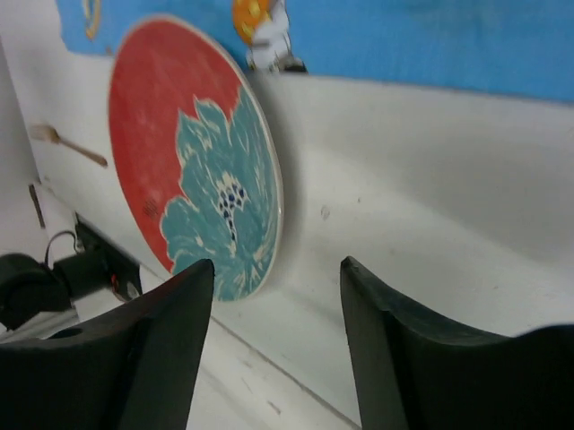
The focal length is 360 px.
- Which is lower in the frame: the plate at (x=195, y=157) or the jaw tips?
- the jaw tips
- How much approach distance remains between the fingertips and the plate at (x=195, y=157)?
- 0.128 m
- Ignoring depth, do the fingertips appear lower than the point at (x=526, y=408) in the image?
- no
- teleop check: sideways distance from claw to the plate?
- 0.065 m left
